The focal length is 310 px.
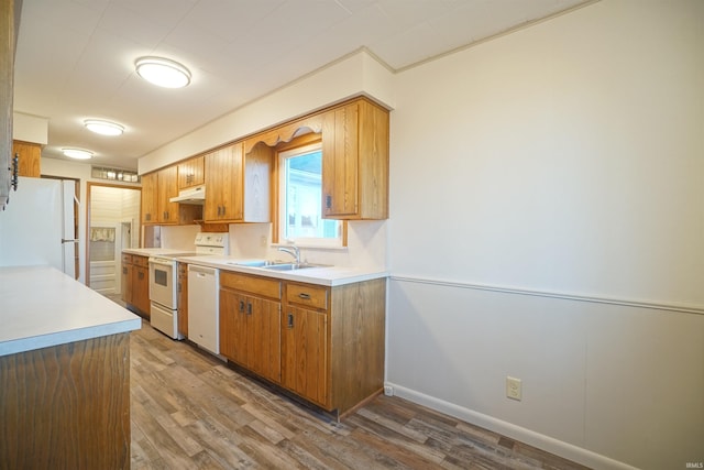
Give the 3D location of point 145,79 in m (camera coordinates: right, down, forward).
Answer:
(-1.71, -1.28, 2.54)

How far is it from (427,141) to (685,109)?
4.16 ft

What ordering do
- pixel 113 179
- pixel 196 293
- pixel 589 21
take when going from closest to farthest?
pixel 589 21 → pixel 196 293 → pixel 113 179

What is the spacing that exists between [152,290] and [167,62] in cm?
268

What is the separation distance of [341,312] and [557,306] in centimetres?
124

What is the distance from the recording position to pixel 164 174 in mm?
4543

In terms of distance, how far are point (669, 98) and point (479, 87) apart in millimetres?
912

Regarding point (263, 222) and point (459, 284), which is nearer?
point (459, 284)

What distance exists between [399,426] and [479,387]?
0.56m

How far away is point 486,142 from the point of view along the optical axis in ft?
6.38

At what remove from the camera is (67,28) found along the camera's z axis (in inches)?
75.8

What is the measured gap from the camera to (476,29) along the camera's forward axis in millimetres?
1871

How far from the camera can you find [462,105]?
204 centimetres

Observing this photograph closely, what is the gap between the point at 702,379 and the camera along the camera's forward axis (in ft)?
4.50

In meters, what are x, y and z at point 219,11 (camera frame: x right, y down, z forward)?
(-0.76, -1.29, 1.77)

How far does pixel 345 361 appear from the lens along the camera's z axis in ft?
6.62

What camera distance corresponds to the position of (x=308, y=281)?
2.00m

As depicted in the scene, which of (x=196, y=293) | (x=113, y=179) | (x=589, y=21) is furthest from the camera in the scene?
(x=113, y=179)

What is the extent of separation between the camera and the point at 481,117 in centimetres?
197

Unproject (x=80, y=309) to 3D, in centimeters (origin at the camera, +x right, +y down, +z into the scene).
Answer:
(-100, 27, 113)

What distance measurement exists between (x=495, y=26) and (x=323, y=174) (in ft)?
4.71

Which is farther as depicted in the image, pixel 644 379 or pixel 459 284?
pixel 459 284

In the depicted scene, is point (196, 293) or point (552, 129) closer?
point (552, 129)
